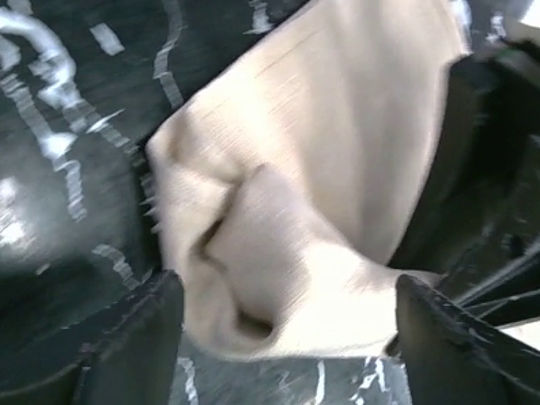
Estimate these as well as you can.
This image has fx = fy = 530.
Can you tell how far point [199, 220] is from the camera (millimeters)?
195 millimetres

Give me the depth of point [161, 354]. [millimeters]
124 millimetres

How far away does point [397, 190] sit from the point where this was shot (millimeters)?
263 millimetres

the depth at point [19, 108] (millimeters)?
164 millimetres

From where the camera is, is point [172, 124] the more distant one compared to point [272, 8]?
No

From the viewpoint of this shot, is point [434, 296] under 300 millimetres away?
Yes

